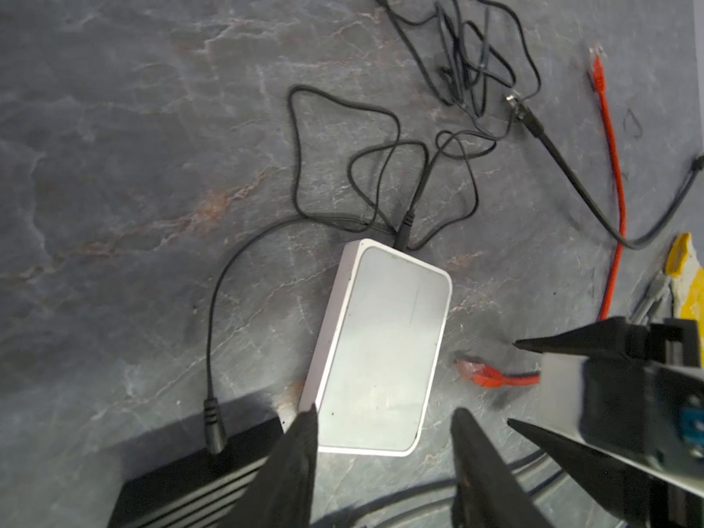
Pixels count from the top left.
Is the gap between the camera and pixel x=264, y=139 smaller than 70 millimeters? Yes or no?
No.
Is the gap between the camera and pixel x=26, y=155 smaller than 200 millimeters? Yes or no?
Yes.
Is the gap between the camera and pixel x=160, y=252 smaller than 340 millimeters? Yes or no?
Yes.
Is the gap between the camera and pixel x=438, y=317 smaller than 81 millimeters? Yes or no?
No.
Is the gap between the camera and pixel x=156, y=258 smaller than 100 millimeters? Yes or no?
No.
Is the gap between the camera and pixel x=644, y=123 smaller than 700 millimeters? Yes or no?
Yes.
